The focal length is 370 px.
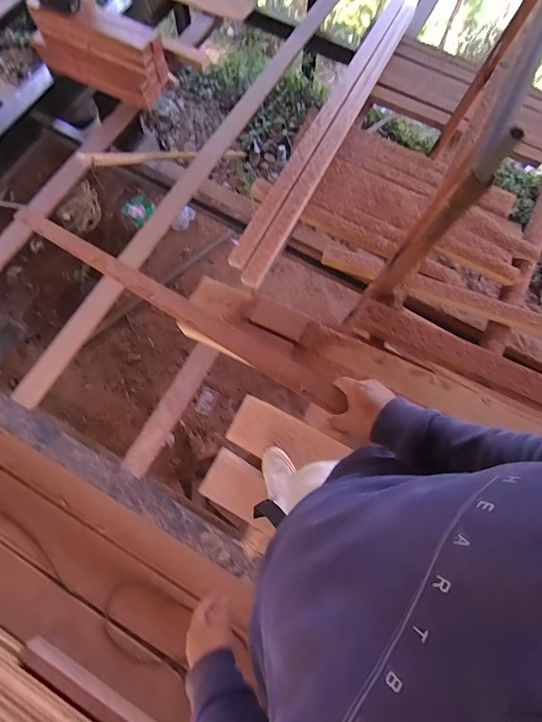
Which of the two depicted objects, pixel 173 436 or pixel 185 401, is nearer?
pixel 185 401

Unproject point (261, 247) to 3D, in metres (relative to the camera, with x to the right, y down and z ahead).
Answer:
(-0.038, -0.458, 1.491)

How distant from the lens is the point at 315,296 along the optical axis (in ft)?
8.33

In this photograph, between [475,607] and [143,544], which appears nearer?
[475,607]

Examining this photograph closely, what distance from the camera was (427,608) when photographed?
21.7cm

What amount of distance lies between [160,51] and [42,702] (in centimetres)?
260.4

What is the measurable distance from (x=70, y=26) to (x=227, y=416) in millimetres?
2147

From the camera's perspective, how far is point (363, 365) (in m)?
0.85

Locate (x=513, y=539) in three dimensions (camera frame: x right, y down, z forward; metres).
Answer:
(0.139, 0.102, 0.212)

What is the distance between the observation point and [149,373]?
244.2cm

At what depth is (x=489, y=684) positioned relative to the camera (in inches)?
6.78

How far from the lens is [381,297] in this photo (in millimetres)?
990

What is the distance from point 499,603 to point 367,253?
1.55 meters

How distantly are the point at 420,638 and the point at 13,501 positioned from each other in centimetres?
164.5

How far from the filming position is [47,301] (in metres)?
2.43

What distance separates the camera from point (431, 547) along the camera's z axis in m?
0.25

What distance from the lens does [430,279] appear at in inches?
62.73

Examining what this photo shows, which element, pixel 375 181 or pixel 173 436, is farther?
pixel 173 436

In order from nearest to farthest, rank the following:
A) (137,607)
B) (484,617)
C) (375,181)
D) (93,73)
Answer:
1. (484,617)
2. (137,607)
3. (375,181)
4. (93,73)

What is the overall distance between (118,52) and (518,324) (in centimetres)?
226.3

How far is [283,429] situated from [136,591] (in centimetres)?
78.2

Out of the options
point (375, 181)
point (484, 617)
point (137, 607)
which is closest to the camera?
point (484, 617)

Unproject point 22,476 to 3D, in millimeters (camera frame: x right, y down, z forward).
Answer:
(-940, 439, 1402)
